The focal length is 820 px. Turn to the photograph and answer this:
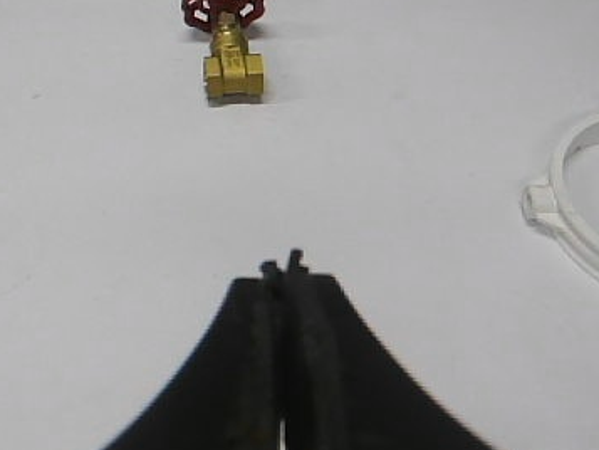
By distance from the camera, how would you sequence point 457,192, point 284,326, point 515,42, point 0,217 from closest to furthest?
point 284,326, point 0,217, point 457,192, point 515,42

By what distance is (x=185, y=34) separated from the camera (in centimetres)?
51.4

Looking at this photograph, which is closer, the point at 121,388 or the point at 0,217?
the point at 121,388

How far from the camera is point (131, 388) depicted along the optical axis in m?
0.366

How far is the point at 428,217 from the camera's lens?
0.440 metres

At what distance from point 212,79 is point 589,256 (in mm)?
223

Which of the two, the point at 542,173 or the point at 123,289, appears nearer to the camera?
the point at 123,289

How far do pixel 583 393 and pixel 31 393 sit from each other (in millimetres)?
243

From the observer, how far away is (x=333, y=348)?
0.098 metres

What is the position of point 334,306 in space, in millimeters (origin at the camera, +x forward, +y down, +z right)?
(110, 11, 5)

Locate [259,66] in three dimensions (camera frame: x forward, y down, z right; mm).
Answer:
(469, -92, -23)

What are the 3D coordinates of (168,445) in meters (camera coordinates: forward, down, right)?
(0.078, 0.020, -0.012)

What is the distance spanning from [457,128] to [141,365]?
22.9 centimetres

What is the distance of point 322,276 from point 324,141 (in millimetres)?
350

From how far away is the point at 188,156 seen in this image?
452 mm

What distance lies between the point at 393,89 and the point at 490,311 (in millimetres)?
158

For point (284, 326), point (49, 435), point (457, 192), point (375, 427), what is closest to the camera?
point (375, 427)

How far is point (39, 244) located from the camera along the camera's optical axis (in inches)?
16.04

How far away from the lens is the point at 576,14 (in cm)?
55.6

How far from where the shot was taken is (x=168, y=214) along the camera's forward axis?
16.79 inches

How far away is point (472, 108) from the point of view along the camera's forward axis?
49.3 cm

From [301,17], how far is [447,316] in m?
0.233

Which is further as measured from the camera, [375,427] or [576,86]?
[576,86]
